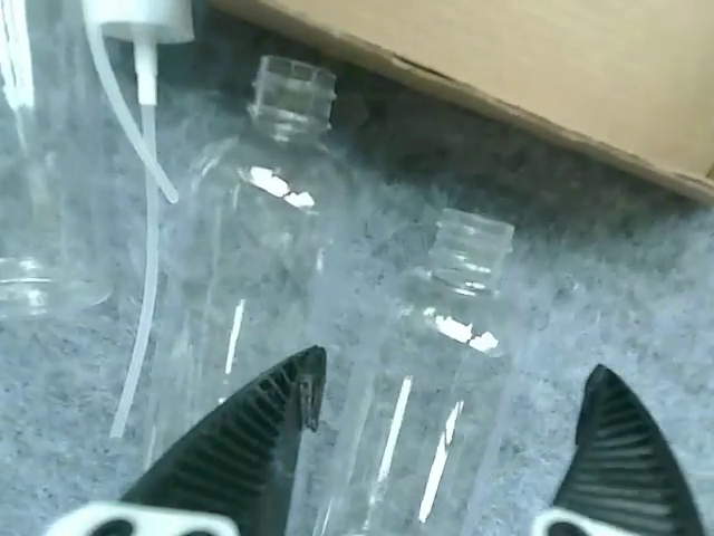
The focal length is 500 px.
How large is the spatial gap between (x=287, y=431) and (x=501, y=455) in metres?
0.083

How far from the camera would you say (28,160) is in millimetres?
142

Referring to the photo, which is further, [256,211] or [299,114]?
[256,211]

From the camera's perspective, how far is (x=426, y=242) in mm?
142

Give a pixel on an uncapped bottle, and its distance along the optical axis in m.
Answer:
(435,357), 0.149 m

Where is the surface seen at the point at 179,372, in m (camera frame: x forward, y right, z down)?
(0.153, -0.058, 0.031)

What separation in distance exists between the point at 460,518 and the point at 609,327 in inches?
2.98

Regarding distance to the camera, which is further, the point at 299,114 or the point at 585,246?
the point at 585,246

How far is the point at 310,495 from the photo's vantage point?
16.0cm

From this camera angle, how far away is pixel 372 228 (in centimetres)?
14.2

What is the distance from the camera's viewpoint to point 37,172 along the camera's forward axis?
5.60 inches

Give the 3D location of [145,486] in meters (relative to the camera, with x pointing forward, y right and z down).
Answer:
(0.077, -0.034, 0.033)

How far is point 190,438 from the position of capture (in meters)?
0.089

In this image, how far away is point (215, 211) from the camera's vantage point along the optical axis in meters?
0.143

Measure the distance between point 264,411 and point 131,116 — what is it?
9.1 centimetres

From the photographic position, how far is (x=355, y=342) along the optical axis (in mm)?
149

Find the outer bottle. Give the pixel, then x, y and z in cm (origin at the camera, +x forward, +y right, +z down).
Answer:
(34, 223), at (14.5, -9.7, -1.3)

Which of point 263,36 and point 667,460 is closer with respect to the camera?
point 667,460

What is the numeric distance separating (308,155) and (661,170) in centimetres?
8.5
